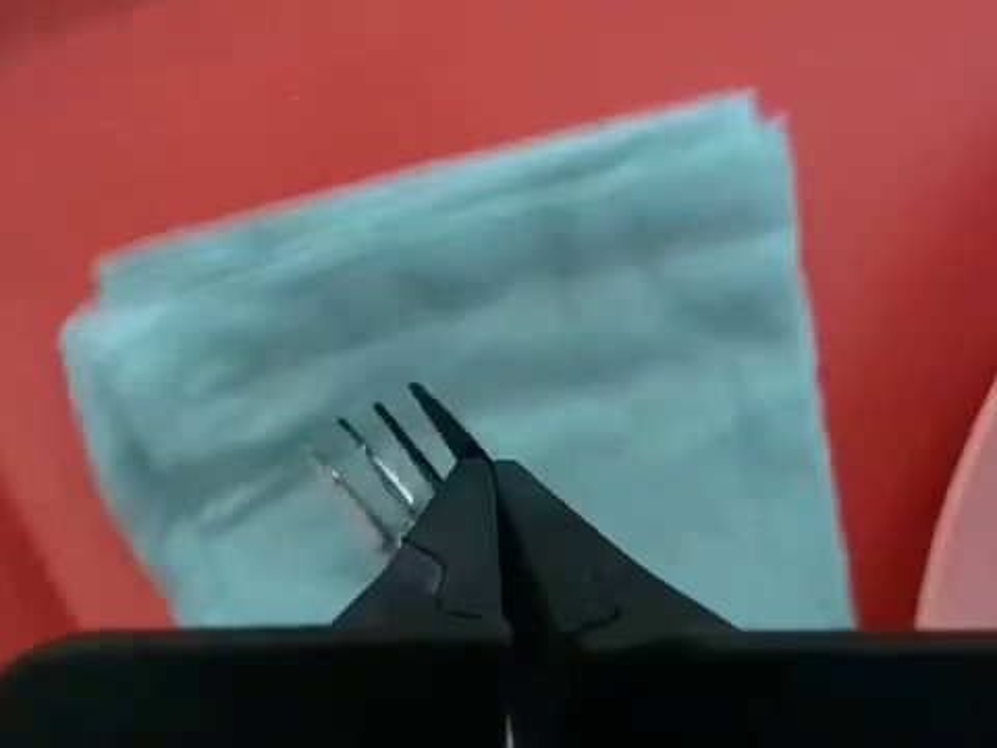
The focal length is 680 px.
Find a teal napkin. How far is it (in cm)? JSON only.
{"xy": [553, 277], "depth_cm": 11.0}
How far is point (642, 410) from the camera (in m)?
0.119
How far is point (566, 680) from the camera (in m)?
0.064
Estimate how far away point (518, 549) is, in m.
0.079
